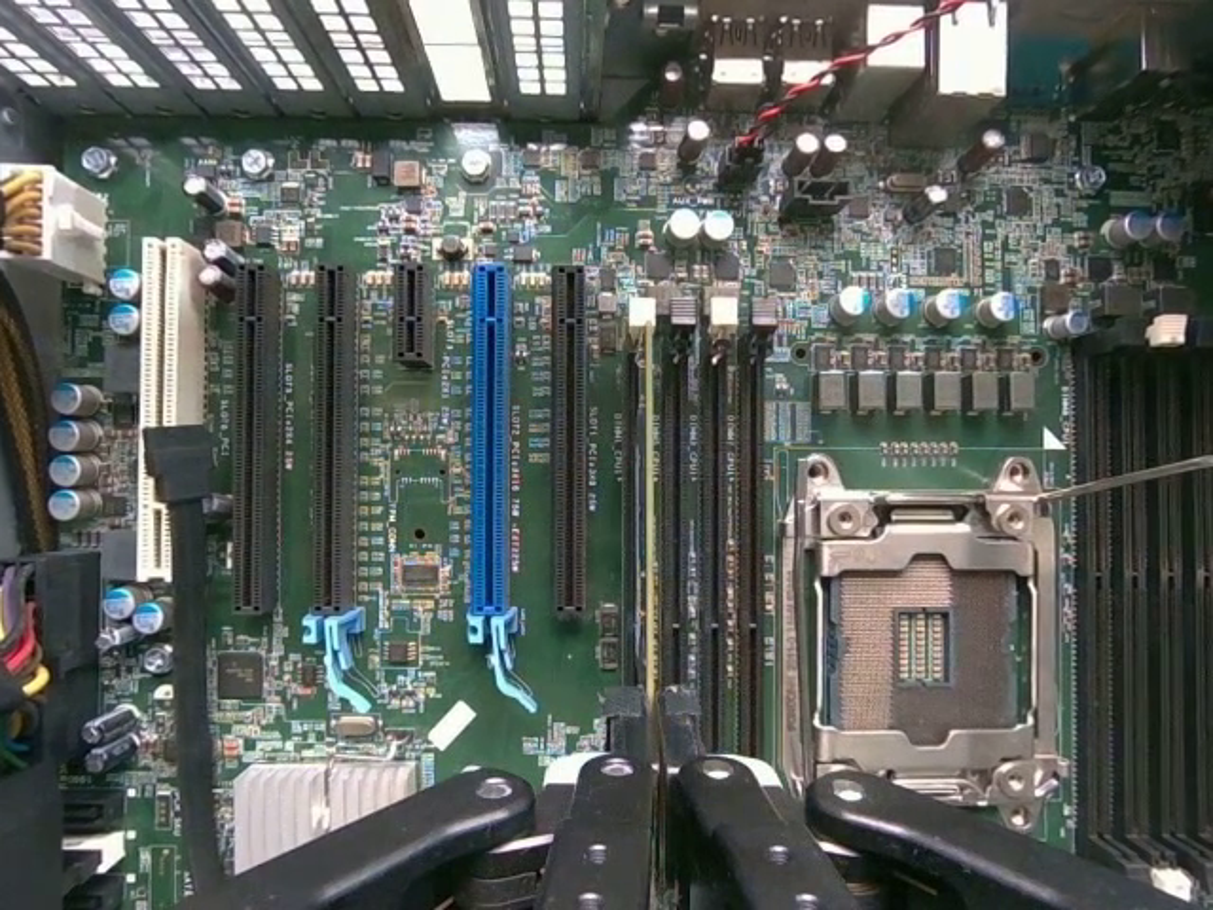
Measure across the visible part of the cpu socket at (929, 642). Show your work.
Real size ≈ 7.2 cm
Edges: (796, 642), (1056, 642)
Apparent size = 1056 - 796 = 260 px
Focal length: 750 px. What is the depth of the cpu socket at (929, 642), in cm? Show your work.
Depth = focal length × real size / apparent size = 750 × 7.2 / 260 = 20.8 cm
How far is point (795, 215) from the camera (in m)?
0.203
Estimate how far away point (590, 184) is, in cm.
20.3
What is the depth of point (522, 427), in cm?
20.1
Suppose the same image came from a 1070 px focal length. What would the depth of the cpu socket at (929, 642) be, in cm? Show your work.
Depth = focal length × real size / apparent size = 1070 × 7.2 / 260 = 29.6 cm
